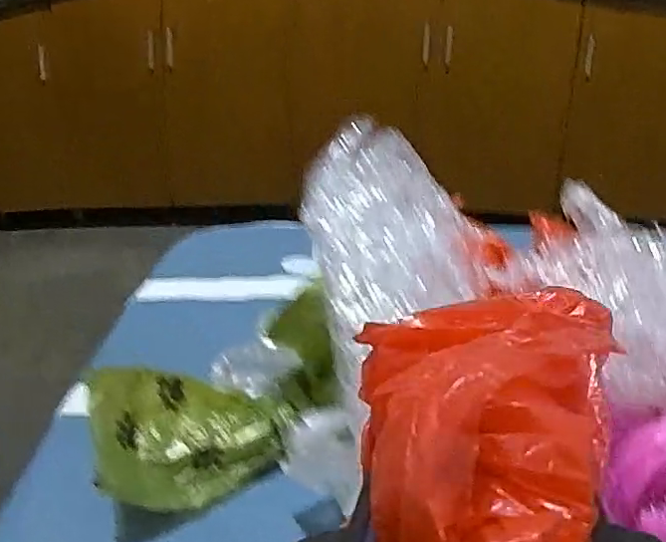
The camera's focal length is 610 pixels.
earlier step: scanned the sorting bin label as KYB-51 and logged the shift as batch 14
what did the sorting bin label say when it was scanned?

KYB-51

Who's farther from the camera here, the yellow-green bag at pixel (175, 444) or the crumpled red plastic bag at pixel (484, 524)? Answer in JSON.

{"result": "yellow-green bag"}

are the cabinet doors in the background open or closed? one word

closed

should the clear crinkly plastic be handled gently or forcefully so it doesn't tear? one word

gently

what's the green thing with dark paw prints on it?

a plastic bag

